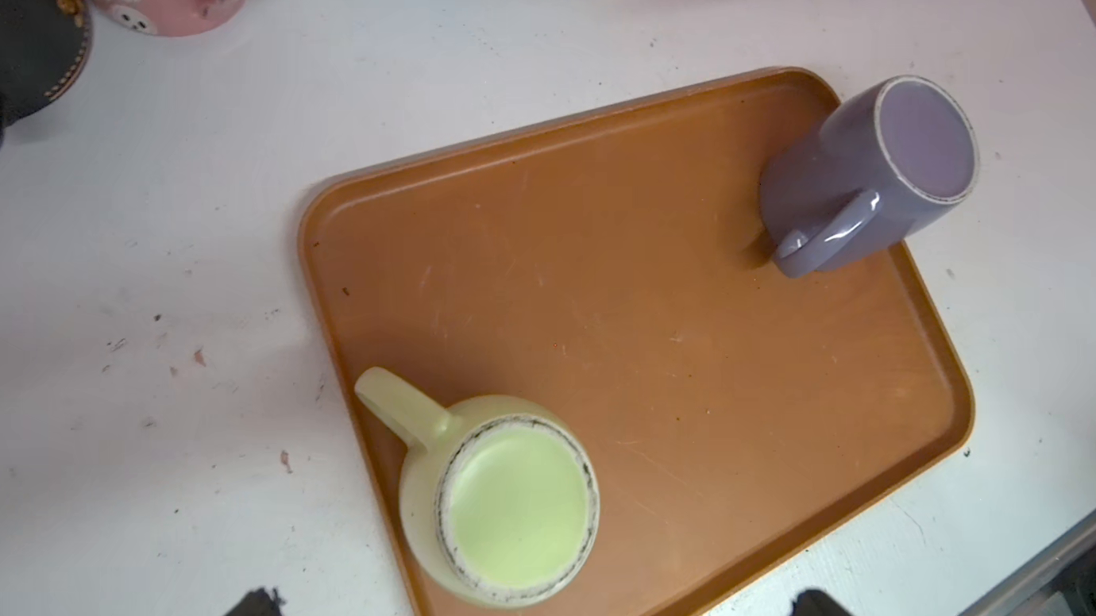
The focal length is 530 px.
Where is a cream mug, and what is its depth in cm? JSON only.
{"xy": [496, 479], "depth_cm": 18.0}
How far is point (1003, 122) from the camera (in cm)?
44.3
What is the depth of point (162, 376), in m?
0.254
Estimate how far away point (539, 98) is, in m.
0.338
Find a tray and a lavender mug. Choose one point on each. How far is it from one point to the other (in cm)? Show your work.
Tray: pixel (544, 263), depth ≈ 31.1 cm
Lavender mug: pixel (877, 171), depth ≈ 28.4 cm
Gap in the image plane ≈ 18.2 cm
Depth gap = 31.1 - 28.4 = 2.7 cm
Distance = √(gap in the image plane² + depth gap²) = √(18.2² + 2.7²) = 18.4 cm
